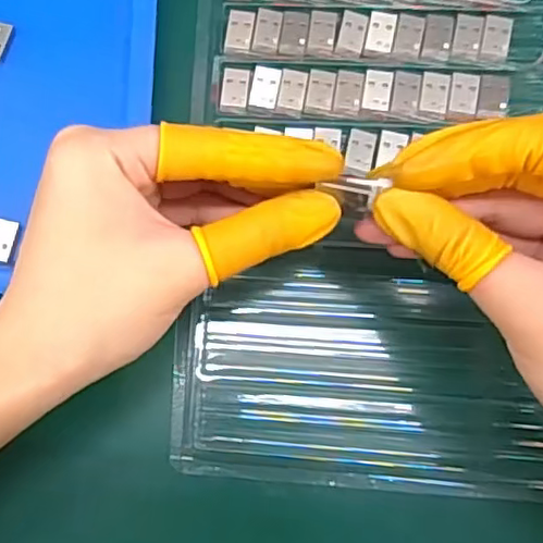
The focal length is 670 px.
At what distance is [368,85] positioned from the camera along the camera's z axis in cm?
29.8

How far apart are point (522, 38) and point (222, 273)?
7.46 inches

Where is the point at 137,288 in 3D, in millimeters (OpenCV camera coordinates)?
(-42, 5, 200)

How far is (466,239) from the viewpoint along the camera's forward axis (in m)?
0.216

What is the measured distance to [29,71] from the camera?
0.293m

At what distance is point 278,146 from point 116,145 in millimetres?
51

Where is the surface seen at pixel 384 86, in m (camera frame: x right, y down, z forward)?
(0.047, -0.081, 0.298)

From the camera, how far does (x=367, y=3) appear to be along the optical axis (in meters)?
0.306

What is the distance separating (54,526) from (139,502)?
3.6 centimetres

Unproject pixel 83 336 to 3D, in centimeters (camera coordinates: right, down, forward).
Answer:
(-5.8, 1.9, 19.7)

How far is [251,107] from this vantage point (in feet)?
0.965

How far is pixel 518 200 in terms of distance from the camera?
232 millimetres

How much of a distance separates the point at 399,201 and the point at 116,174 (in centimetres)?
9.0

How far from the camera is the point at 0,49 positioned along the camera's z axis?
290 mm

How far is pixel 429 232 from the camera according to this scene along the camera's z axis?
21.8 centimetres

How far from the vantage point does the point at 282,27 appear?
301 millimetres
